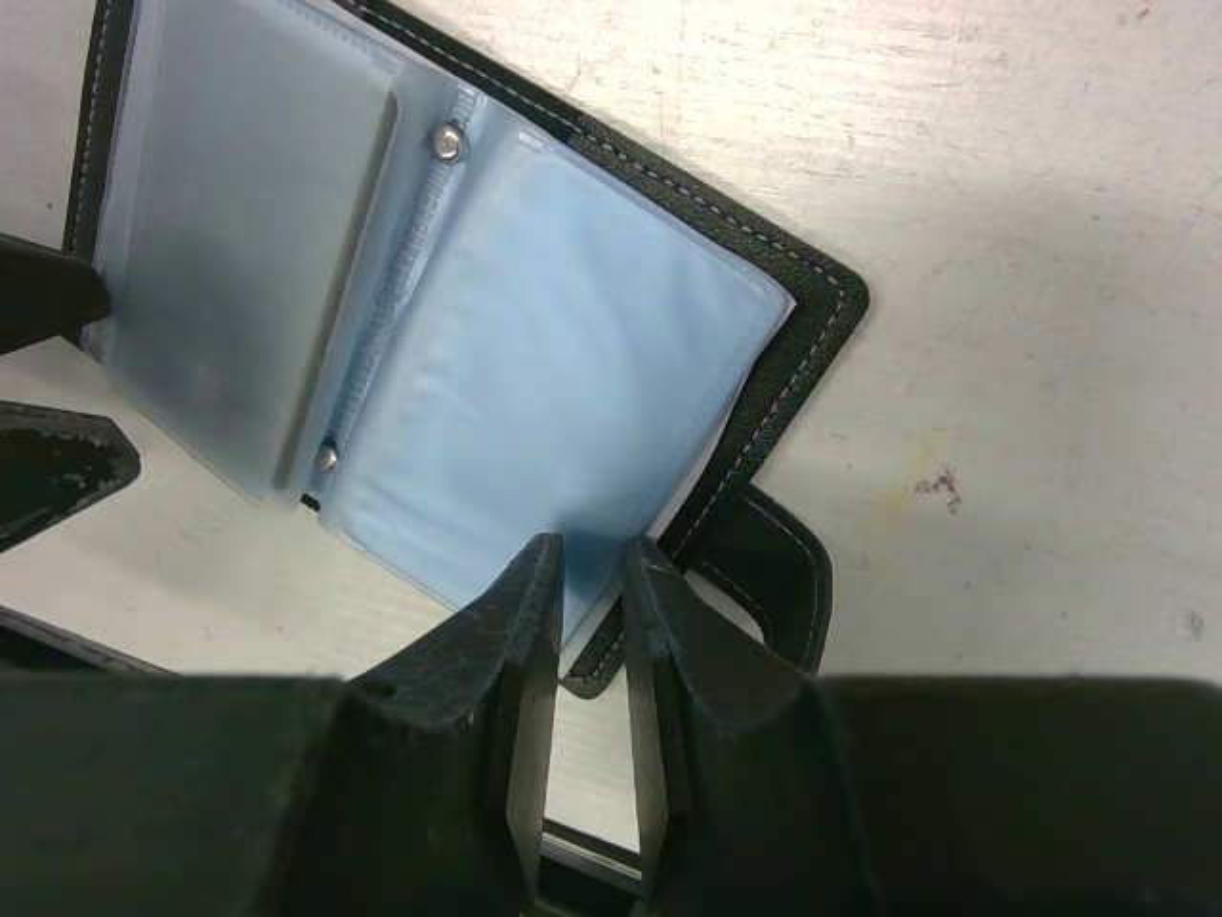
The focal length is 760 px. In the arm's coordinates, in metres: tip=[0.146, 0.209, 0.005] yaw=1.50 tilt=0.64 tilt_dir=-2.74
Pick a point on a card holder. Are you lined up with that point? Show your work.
Card holder: at (472, 342)
Going straight down, the gripper lands at: (592, 550)
Gap right in the picture ≈ -0.023 m
Gap up in the picture ≈ 0.040 m
Picture right, in the arm's axes = (cos(yaw), sin(yaw)) = (cos(1.50), sin(1.50)) = (0.071, 0.997)
Picture up, in the arm's axes = (-sin(yaw), cos(yaw)) = (-0.997, 0.071)
Move = gap right × picture right + gap up × picture up = -0.023 × (0.071, 0.997) + 0.040 × (-0.997, 0.071) = (-0.042, -0.020) m
Goal = tip + move = (0.146, 0.209) + (-0.042, -0.020) = (0.104, 0.189) m
Distance to move = √((-0.042)² + (-0.020)²) = 0.047 m
Lined up (within 0.02 m)? 0.047 ≥ 0.02, so no
